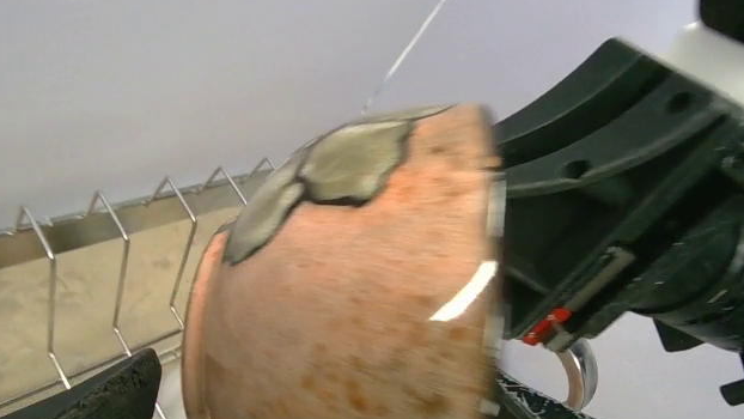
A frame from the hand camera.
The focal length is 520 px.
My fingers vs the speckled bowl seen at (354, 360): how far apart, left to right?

1.2 centimetres to the right

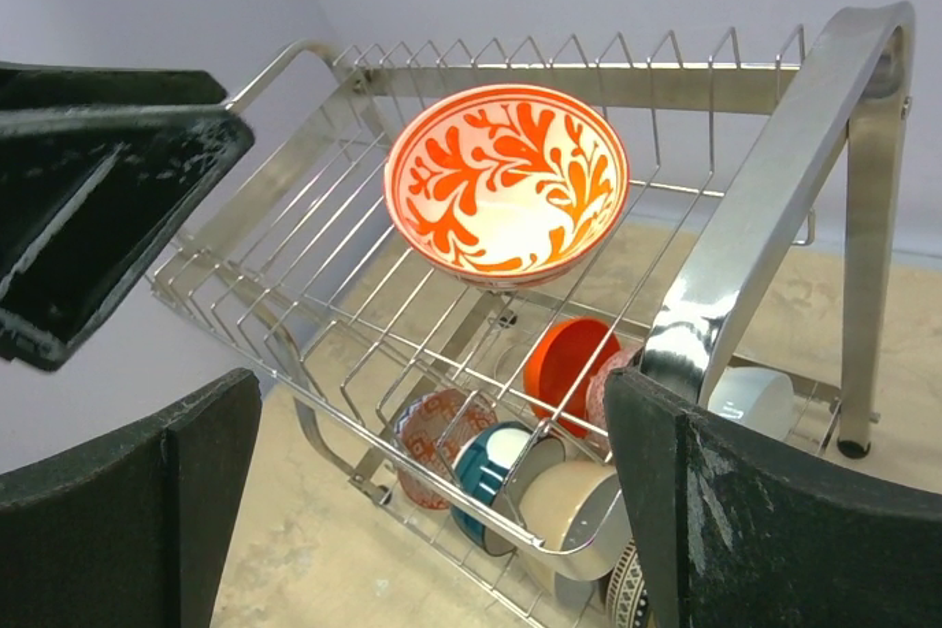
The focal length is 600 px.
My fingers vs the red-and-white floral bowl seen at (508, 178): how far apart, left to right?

3.9 centimetres to the right

